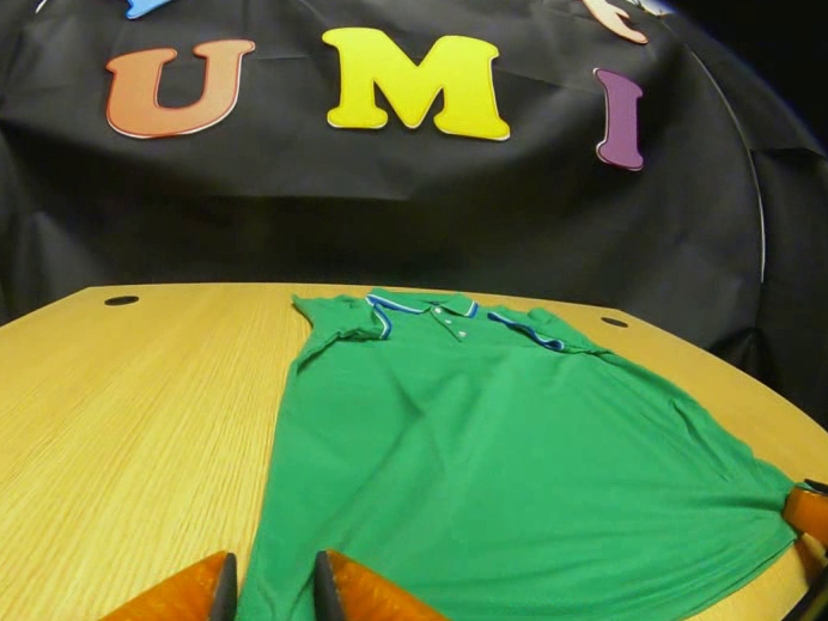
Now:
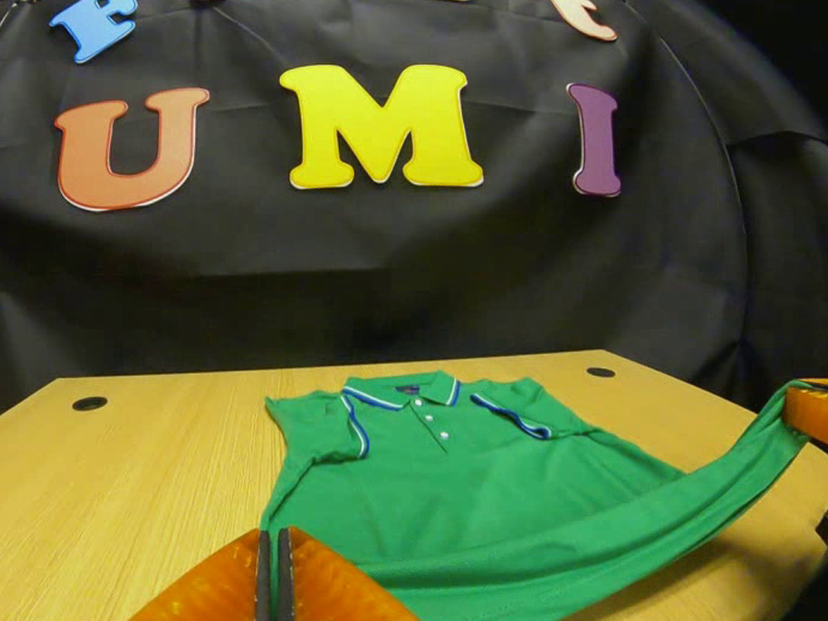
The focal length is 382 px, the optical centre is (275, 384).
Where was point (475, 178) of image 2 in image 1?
[502, 134]
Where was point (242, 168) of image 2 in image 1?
[282, 107]
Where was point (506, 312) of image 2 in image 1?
[524, 259]
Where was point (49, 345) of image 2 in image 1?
[82, 261]
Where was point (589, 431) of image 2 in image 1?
[600, 352]
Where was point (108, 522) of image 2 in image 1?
[132, 383]
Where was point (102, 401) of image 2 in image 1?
[133, 299]
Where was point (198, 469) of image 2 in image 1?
[222, 349]
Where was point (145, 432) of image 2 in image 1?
[173, 325]
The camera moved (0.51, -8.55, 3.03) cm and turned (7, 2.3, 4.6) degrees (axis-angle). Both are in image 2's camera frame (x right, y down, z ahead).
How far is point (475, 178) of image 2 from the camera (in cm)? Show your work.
Same point in image 1: (502, 134)
Lens distortion: too large to triangulate
Depth by eye ≈ 51.6 cm
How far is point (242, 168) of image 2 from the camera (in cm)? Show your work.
Same point in image 1: (282, 107)
Lens distortion: too large to triangulate
Depth by eye ≈ 56.5 cm
